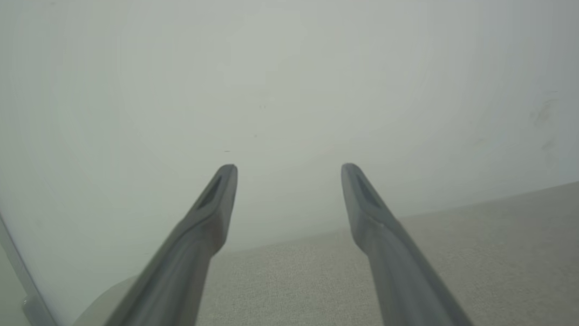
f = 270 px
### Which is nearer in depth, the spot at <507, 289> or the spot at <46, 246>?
The spot at <507, 289>

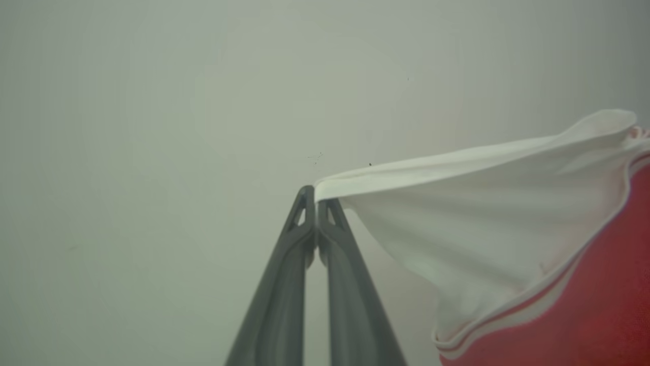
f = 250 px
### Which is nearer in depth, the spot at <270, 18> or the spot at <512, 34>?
The spot at <270, 18>

